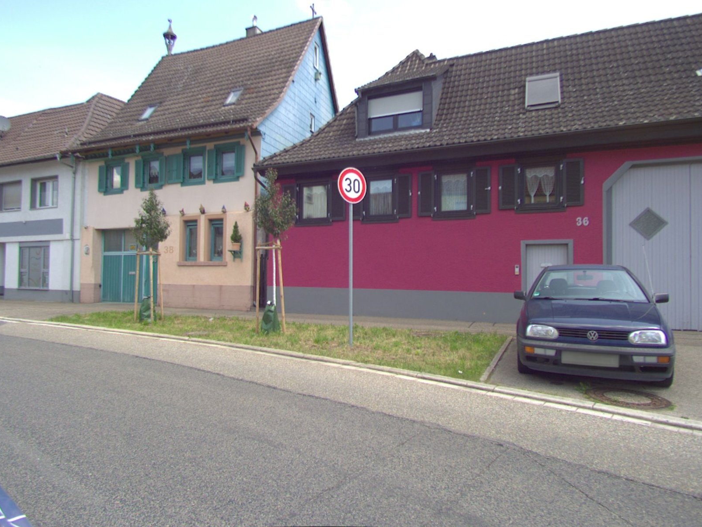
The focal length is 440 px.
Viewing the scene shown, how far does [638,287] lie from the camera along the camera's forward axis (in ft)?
21.9

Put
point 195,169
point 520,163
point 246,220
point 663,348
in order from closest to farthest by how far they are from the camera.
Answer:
point 663,348 < point 520,163 < point 246,220 < point 195,169

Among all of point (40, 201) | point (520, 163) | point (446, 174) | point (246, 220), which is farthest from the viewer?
point (40, 201)

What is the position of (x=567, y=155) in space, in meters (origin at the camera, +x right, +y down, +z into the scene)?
(5.17, -2.51, 10.74)

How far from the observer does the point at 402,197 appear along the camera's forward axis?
1220 cm

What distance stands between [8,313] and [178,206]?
20.9ft

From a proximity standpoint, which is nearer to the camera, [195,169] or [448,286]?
[448,286]

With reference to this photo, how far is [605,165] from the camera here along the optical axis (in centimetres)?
1046

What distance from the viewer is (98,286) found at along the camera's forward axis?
686 inches

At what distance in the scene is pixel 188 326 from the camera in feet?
35.4

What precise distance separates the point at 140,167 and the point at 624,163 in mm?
15584

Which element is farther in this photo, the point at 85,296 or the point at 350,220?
the point at 85,296

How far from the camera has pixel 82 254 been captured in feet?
57.0

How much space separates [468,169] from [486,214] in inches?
49.0

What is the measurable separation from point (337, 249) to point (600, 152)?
23.0ft

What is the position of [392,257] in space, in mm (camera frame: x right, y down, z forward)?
(1137, -177, 12332)

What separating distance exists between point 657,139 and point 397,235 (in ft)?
20.3

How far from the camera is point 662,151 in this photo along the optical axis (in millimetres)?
10022

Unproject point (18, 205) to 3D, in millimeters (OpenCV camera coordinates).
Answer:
(-15222, -2598, 19292)

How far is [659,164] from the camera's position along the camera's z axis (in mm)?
10215

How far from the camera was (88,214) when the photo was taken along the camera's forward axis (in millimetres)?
17386

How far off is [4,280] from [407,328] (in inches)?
764

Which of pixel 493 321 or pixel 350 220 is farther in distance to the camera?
pixel 350 220
